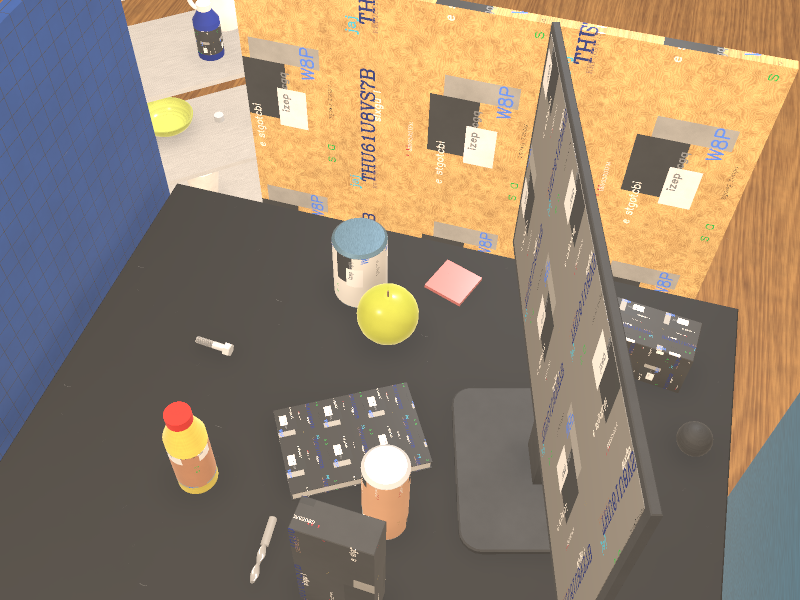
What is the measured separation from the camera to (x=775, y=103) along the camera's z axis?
4.312ft

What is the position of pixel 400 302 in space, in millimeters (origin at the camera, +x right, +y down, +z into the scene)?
(1, 3, 1138)

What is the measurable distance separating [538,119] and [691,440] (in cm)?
42.7

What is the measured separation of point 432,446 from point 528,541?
16.5 centimetres

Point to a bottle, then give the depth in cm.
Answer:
[189,449], 96.8 cm

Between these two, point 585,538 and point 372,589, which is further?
point 372,589

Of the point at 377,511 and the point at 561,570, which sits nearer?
the point at 561,570

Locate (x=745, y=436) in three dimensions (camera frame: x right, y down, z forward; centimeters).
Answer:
(74.4, 29.4, 190.5)

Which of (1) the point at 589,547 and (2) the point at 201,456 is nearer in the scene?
(1) the point at 589,547

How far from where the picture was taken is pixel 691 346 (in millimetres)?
1104

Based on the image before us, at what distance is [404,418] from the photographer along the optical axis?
3.597ft

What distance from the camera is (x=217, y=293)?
1.235 metres

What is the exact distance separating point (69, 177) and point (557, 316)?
650mm

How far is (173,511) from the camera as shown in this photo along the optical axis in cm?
103.1

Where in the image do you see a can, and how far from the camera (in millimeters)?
(358, 258), 1139 millimeters

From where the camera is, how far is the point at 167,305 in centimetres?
122.0

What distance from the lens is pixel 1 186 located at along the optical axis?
98.9 cm

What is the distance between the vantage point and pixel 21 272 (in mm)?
1064

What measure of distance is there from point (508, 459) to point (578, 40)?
0.650 meters
